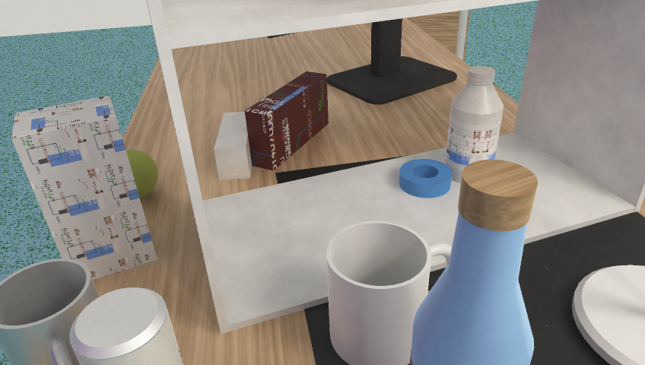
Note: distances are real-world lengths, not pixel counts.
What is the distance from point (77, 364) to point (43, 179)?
0.17 meters

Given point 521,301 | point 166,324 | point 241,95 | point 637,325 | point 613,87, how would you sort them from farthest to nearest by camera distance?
point 241,95 → point 613,87 → point 637,325 → point 166,324 → point 521,301

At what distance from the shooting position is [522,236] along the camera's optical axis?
205 millimetres

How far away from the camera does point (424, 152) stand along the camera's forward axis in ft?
2.25

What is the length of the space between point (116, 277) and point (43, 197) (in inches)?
4.46

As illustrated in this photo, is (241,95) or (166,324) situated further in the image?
(241,95)

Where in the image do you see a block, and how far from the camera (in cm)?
[233, 147], 63.6 cm

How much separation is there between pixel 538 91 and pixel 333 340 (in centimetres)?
46.2

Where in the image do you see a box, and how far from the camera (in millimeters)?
[287,119], 677 millimeters

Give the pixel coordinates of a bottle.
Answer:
[474, 122]

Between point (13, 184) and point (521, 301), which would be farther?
point (13, 184)

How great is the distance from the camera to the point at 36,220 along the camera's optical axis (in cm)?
188.3

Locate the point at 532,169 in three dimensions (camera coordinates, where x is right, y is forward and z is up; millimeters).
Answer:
(275, 635, 16)

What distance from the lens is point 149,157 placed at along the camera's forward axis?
617mm

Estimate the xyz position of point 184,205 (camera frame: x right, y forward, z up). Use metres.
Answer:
(-0.175, 0.610, -0.029)

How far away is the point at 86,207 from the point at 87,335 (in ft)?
0.74

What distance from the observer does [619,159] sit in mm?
562

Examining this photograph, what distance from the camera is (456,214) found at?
1.828 ft

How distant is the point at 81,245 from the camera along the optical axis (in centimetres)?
47.5

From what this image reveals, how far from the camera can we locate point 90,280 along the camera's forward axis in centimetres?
35.8
